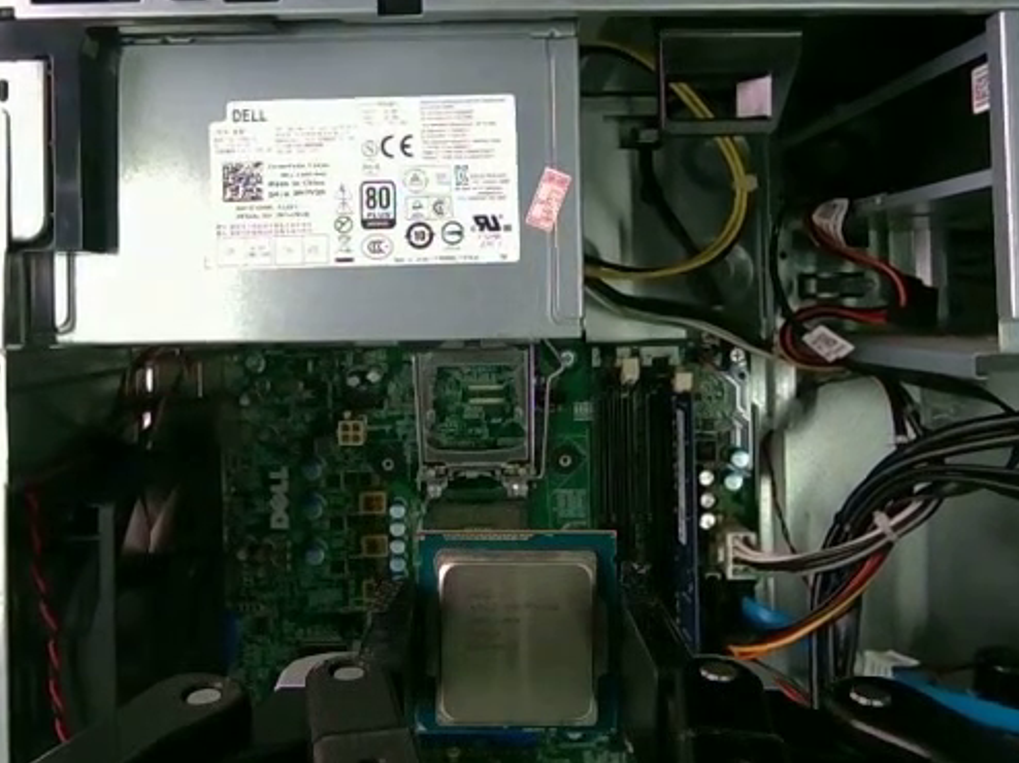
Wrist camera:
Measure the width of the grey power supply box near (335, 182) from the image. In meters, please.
Roughly 0.079 m.
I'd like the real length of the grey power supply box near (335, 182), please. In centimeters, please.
Roughly 11.5 cm.
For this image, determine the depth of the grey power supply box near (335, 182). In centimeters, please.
Roughly 20.6 cm.
